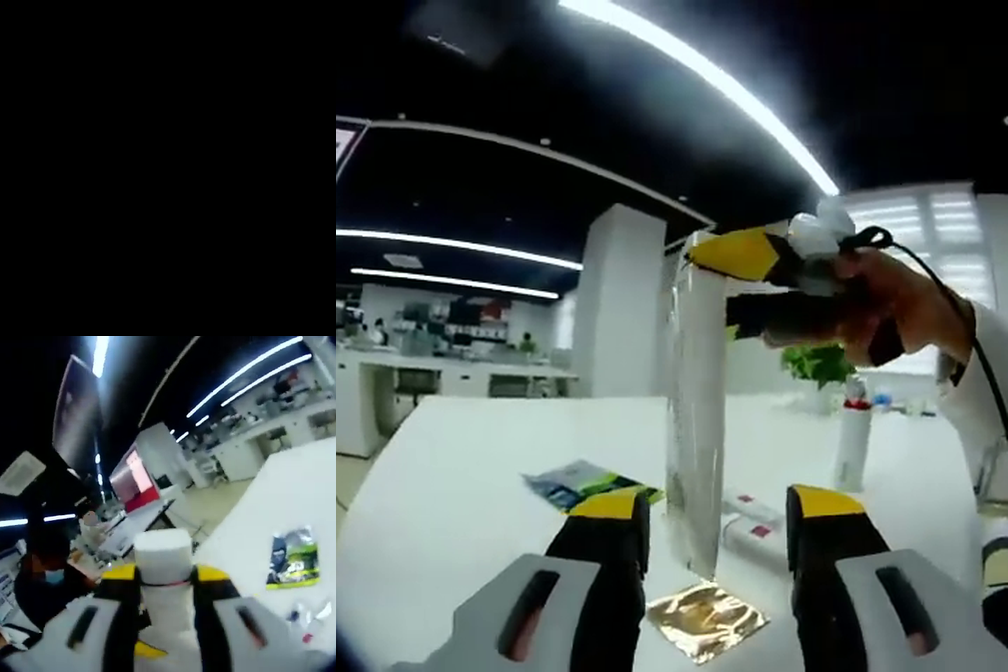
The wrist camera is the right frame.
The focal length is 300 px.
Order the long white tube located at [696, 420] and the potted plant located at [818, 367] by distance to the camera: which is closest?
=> The long white tube.
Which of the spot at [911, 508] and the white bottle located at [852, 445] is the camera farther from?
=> The white bottle located at [852, 445].
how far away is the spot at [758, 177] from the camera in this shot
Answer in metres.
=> 2.606 metres.
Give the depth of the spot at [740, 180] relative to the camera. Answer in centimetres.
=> 270.8 centimetres.
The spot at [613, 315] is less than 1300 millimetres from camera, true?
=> No.
